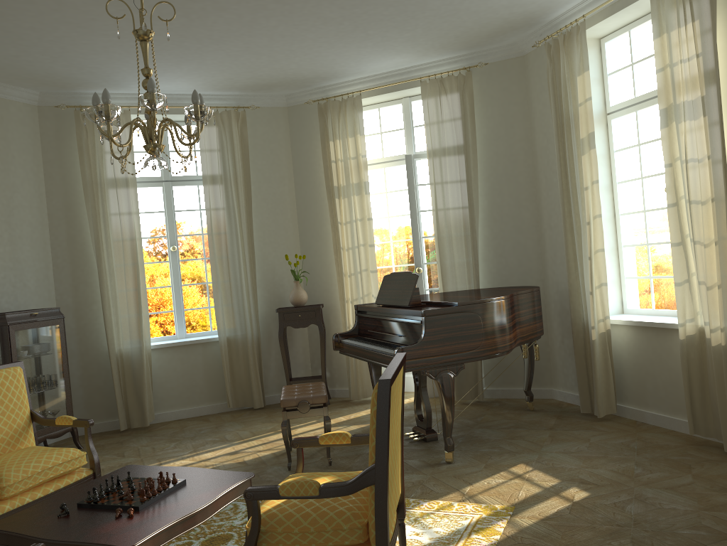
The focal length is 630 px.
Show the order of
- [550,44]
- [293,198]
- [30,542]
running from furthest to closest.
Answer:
[293,198] → [550,44] → [30,542]

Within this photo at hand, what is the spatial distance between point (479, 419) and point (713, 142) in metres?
3.04

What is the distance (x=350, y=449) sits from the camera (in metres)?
5.25

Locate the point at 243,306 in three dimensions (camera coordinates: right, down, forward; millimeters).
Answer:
(-1356, 380, 7096)

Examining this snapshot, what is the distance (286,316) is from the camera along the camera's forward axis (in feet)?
23.2

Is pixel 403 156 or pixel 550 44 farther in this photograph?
pixel 403 156

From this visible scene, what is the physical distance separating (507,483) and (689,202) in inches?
92.6

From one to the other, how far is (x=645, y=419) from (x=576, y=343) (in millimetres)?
835

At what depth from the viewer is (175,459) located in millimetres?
5427

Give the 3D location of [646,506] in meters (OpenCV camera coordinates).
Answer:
(1.62, 1.34, 3.61)

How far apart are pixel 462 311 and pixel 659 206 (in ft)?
6.81

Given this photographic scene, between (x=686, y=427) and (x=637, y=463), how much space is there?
844mm

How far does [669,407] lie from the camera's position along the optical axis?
5031 millimetres

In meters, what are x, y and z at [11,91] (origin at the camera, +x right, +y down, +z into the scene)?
(-3.50, -1.81, 6.27)

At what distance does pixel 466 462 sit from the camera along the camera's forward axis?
466cm

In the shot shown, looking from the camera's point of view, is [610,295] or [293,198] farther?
[293,198]

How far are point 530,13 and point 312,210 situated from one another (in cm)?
322

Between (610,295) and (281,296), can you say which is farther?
(281,296)

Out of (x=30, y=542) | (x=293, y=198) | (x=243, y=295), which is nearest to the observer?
(x=30, y=542)

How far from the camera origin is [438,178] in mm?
6587

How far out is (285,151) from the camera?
7520mm

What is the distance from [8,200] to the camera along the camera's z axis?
622 centimetres

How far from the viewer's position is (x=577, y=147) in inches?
215
